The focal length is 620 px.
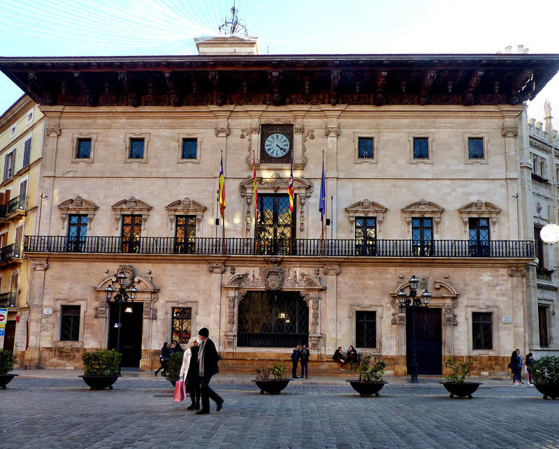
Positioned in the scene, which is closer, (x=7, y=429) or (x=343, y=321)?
(x=7, y=429)

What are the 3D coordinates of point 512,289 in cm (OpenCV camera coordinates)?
(1072, 299, 2873)

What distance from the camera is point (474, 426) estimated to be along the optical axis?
40.7 ft

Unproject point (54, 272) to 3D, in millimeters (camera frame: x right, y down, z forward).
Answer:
(-10862, 2324, 30094)

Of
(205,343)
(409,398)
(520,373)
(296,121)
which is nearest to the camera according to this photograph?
(205,343)

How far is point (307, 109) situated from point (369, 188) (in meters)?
4.96

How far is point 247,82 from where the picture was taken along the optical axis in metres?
30.7

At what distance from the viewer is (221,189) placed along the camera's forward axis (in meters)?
29.0

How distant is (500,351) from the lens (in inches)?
1112

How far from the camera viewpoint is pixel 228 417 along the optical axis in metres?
13.2

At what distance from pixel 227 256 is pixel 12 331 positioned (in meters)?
14.1

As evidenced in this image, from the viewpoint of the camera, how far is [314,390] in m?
21.4

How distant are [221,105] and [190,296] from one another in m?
9.60

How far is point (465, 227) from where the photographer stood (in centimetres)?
2958

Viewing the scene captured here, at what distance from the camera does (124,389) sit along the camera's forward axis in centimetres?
1978

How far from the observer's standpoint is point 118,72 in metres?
30.4

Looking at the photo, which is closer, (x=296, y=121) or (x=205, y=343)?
(x=205, y=343)

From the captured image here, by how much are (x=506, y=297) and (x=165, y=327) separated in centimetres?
1588

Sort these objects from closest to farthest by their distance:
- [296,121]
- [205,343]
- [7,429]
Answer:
1. [7,429]
2. [205,343]
3. [296,121]

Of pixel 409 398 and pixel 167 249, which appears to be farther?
pixel 167 249

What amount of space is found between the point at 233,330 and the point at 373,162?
10.5 metres

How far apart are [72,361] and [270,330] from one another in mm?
9441

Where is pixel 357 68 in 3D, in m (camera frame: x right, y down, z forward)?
(3.71, -7.45, 29.72)
